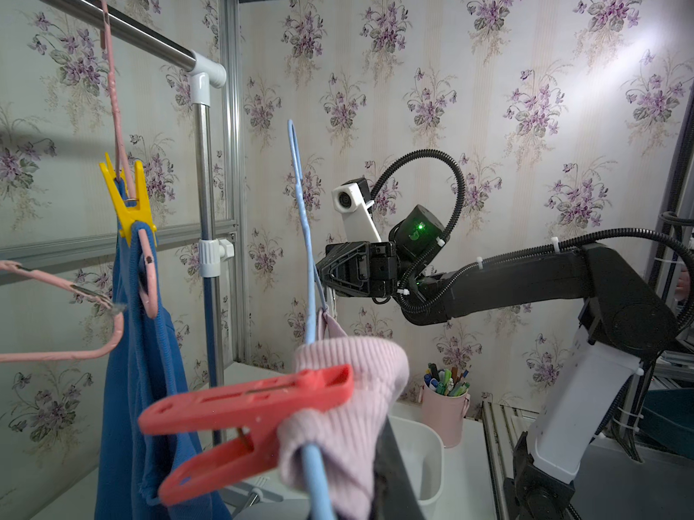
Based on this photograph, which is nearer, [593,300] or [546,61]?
[593,300]

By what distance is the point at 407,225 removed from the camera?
407mm

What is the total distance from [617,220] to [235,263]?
3.167 feet

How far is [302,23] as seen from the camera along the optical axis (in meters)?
0.740

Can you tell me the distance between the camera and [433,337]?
771 mm

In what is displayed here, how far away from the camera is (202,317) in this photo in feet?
2.743

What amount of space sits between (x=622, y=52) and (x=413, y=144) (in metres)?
0.433

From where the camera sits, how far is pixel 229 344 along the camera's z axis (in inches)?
36.66

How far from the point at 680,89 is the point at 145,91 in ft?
3.486

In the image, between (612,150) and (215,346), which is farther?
(612,150)

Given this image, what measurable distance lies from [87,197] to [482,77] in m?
0.823

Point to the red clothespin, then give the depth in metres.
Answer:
(244,418), 0.076 metres

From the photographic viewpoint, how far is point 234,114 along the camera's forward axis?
0.818m

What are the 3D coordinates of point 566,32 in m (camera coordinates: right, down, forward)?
(0.451, -0.437, 0.561)

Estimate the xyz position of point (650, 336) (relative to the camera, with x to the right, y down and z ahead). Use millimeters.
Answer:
(321, 76, 286)

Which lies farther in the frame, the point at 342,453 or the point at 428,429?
the point at 428,429

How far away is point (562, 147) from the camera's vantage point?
598mm

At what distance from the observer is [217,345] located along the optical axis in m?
0.467
